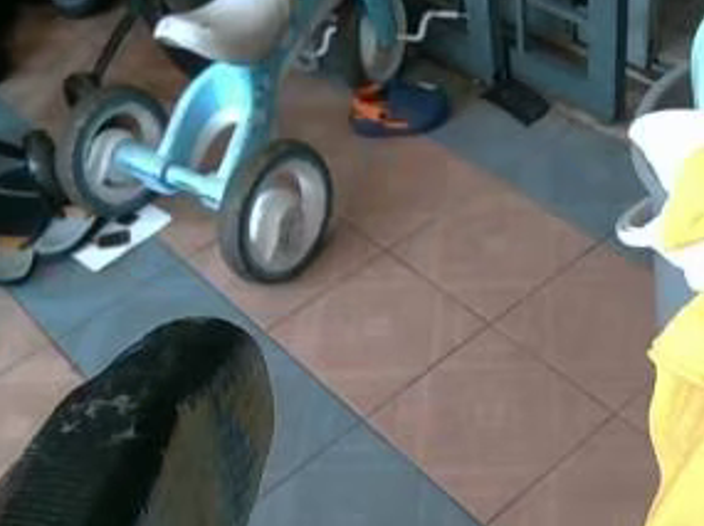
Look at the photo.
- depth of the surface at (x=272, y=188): 120 cm
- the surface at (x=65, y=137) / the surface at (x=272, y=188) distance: 31 cm
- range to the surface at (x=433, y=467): 104 cm
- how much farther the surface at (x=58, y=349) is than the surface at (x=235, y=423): 117 cm
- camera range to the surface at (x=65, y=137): 134 cm
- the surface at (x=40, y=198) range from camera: 144 cm
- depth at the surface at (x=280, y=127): 150 cm
